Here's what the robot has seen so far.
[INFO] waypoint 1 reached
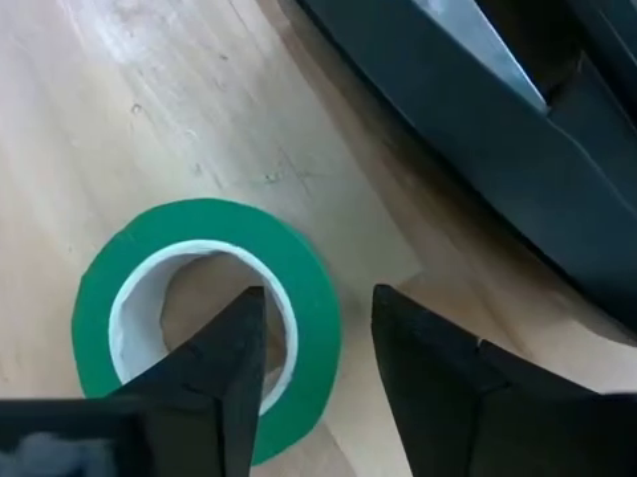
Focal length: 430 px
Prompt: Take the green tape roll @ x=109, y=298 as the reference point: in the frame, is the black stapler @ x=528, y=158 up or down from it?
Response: Up

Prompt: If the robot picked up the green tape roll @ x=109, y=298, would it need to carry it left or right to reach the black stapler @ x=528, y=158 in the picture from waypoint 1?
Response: Right

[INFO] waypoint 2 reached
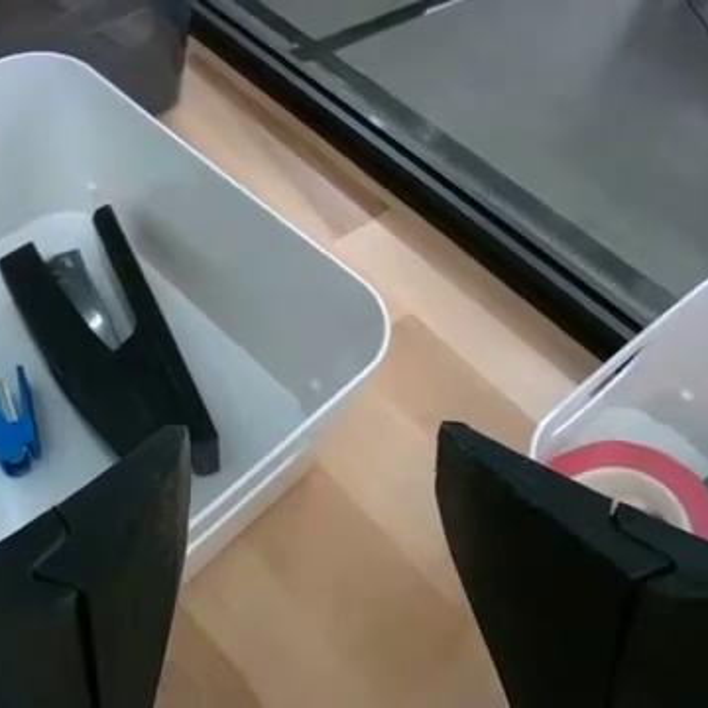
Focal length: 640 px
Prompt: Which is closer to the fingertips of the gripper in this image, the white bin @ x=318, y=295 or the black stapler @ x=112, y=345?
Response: The white bin

